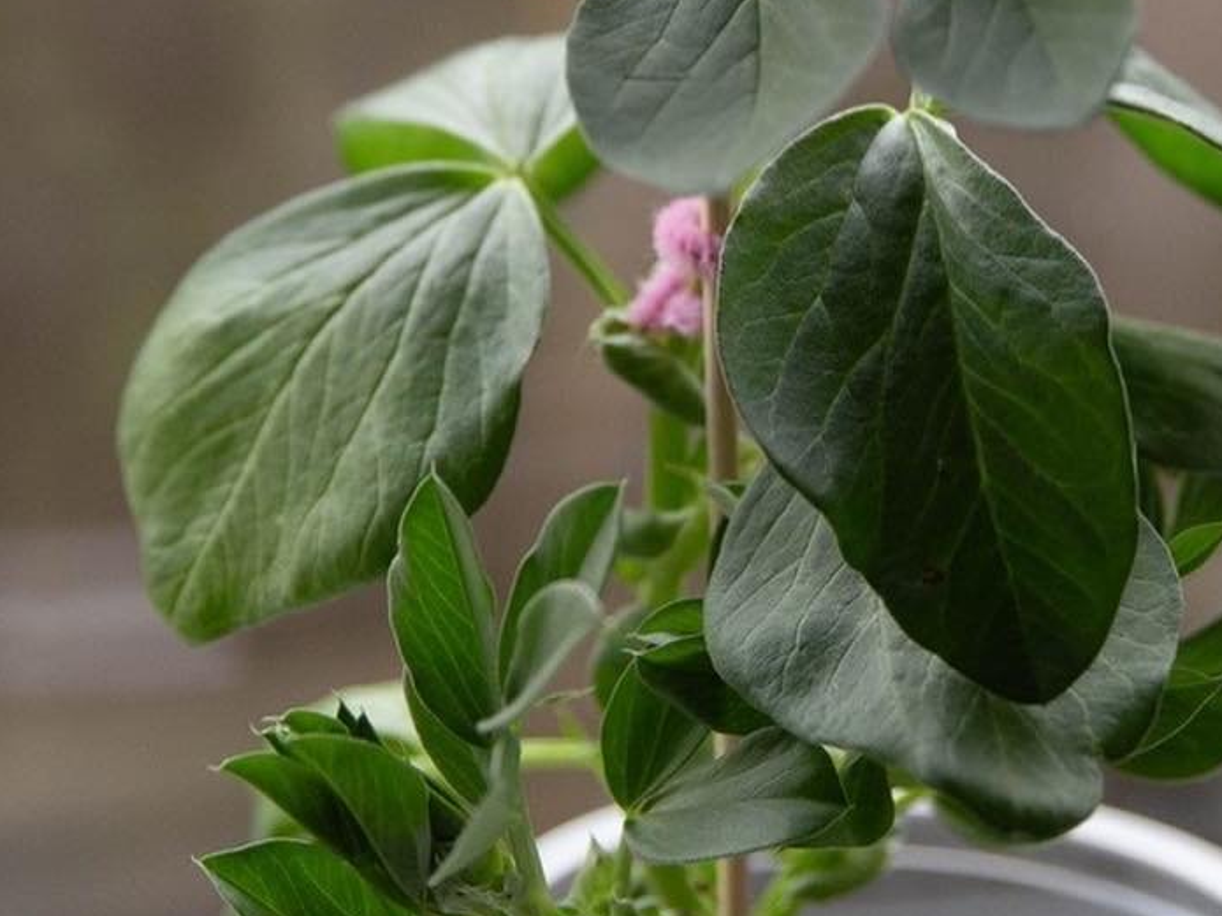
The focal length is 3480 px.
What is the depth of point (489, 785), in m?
0.374
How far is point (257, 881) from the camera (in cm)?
37.9
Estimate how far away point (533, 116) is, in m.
0.443
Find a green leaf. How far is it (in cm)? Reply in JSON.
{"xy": [938, 392], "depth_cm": 35.0}
